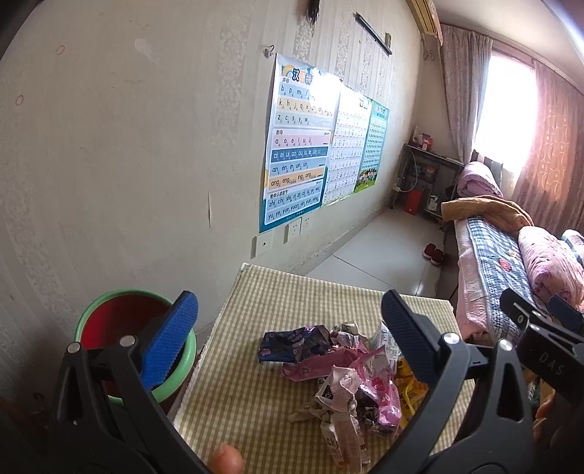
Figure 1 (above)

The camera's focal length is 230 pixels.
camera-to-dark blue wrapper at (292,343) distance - 12 in.
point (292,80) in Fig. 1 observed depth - 23 in.
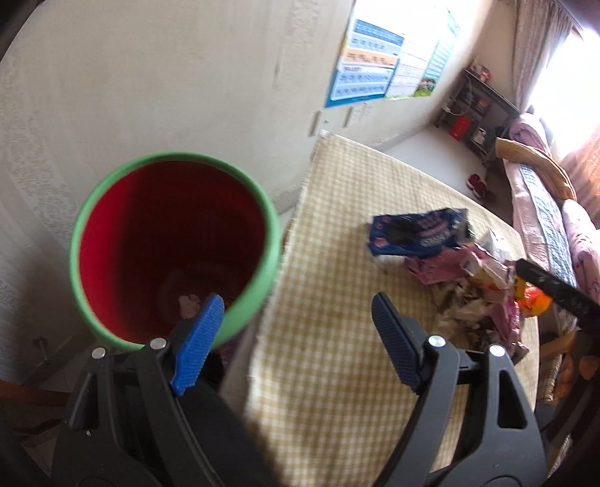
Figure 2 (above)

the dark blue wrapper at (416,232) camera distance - 9 in.
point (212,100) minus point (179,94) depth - 2 in.
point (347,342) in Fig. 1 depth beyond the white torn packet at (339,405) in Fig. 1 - 5 in.
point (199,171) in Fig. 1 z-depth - 19 in.
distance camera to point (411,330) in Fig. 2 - 3 in.
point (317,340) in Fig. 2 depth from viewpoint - 8 in.
